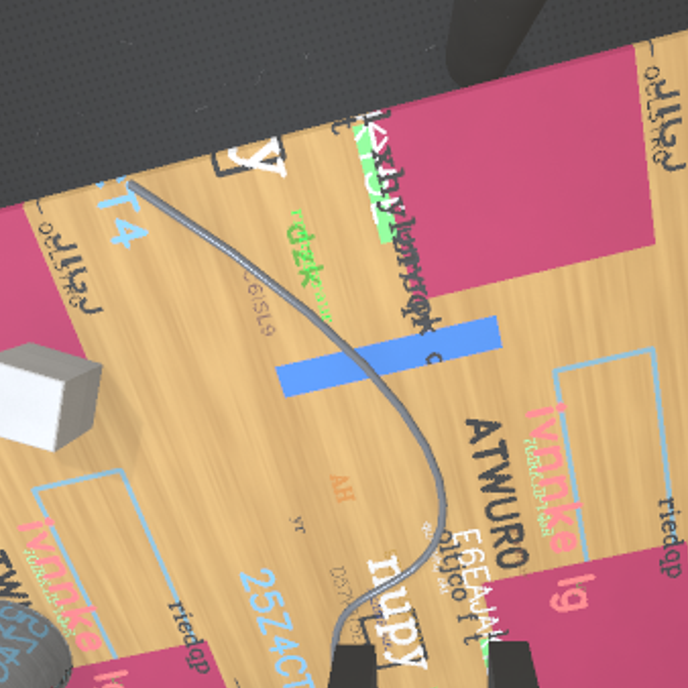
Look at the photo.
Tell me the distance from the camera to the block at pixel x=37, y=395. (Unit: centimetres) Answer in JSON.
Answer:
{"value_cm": 24.6}
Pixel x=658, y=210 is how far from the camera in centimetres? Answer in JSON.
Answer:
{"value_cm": 23.3}
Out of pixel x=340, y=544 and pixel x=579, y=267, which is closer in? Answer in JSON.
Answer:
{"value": "pixel x=579, y=267"}
